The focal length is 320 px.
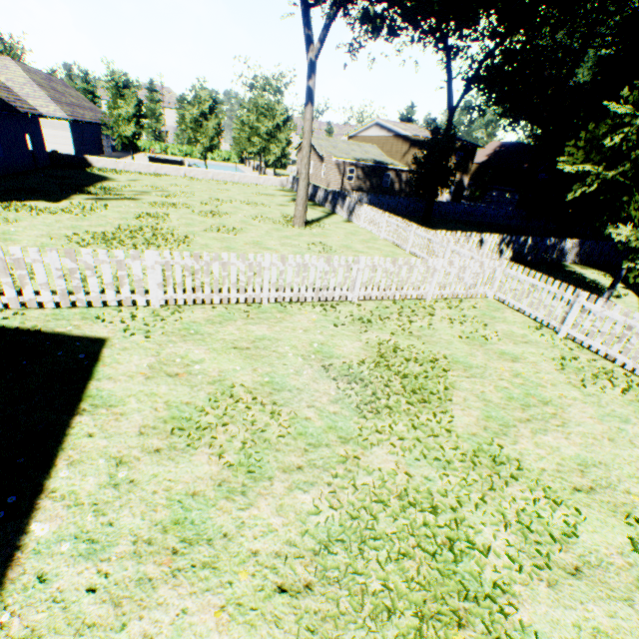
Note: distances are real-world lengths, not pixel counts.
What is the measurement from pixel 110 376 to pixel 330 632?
4466 mm

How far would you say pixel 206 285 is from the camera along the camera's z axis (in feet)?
24.0

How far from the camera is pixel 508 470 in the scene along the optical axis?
438cm

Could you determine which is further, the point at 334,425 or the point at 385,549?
the point at 334,425

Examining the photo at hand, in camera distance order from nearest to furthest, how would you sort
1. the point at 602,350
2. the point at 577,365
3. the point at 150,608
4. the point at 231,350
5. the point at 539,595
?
the point at 150,608
the point at 539,595
the point at 231,350
the point at 577,365
the point at 602,350

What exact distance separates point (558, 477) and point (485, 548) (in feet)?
6.03

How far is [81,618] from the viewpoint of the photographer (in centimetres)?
254

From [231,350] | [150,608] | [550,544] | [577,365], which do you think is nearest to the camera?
[150,608]

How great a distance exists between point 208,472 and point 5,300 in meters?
5.79

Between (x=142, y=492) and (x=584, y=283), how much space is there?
17501mm

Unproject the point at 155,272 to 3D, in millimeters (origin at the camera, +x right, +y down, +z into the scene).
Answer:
(-3506, -1012, 6820)

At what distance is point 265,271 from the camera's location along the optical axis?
760cm

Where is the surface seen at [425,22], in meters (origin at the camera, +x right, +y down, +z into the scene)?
(4.32, -12.08, 12.99)

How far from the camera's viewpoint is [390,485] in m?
3.95

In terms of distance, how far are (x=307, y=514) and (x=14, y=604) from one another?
250 cm

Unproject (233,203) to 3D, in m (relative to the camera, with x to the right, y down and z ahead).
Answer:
(-5.61, -7.56, 20.77)

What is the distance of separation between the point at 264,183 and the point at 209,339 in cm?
3062

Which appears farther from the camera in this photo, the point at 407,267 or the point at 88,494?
the point at 407,267

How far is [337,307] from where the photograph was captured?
846cm

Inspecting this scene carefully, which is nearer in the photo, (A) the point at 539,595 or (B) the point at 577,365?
(A) the point at 539,595

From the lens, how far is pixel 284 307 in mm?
7961

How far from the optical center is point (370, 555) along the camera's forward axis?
10.6 ft

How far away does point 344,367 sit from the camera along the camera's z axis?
604cm
